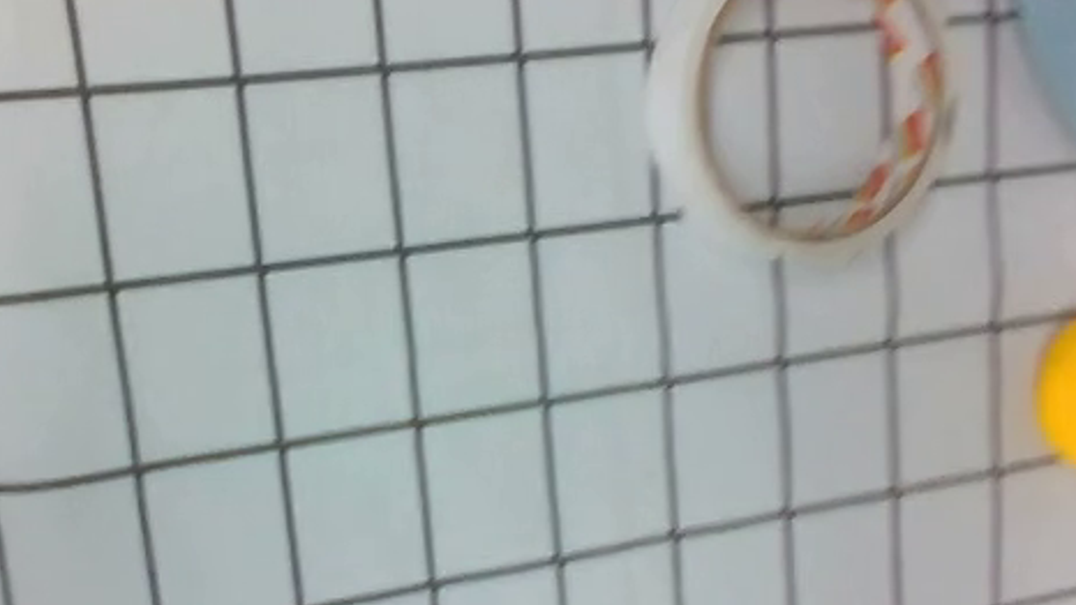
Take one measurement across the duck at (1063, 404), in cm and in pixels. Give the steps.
Real size ≈ 4.4 cm
Endpoints: (1063, 326), (1063, 460)
Size in pixels = 460 - 326 = 134 px
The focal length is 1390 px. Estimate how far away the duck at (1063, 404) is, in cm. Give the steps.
Distance from the camera = focal length · real size / size in pixels = 1390 · 4.4 / 134 = 45.6 cm
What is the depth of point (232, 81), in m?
0.362
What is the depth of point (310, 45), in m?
0.367
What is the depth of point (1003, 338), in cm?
45.2
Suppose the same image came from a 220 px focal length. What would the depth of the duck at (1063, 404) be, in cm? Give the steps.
Distance from the camera = focal length · real size / size in pixels = 220 · 4.4 / 134 = 7.2 cm
